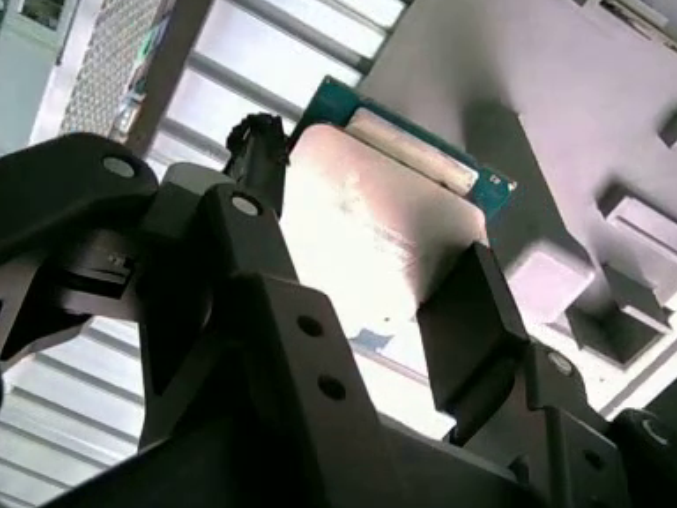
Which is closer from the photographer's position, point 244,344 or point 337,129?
point 244,344

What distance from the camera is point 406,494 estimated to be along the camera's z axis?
2.80 inches

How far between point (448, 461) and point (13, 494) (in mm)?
547

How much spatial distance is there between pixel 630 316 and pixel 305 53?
9.10 inches

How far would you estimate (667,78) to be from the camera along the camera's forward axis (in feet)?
1.119

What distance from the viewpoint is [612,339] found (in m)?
0.403

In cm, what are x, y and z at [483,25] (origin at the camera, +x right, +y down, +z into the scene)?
(6.9, -10.8, 33.3)

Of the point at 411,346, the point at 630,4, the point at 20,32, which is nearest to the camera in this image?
the point at 20,32

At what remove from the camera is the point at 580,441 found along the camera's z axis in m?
0.099

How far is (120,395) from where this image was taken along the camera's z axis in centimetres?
47.7

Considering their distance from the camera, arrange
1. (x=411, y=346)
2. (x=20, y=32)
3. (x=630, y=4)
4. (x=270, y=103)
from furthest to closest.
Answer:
(x=411, y=346) → (x=270, y=103) → (x=630, y=4) → (x=20, y=32)

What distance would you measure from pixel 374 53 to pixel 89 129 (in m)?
0.147

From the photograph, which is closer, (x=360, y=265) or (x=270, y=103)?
(x=360, y=265)

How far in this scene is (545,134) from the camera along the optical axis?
14.15 inches

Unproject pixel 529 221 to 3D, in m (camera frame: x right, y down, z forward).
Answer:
(0.067, -0.011, 0.249)

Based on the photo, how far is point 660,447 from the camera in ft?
0.363

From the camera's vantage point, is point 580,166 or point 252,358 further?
point 580,166

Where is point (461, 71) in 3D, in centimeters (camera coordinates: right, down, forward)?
(6.0, -8.9, 34.5)

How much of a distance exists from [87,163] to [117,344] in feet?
1.220

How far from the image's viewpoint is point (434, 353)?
5.90 inches

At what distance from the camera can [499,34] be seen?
0.335 m
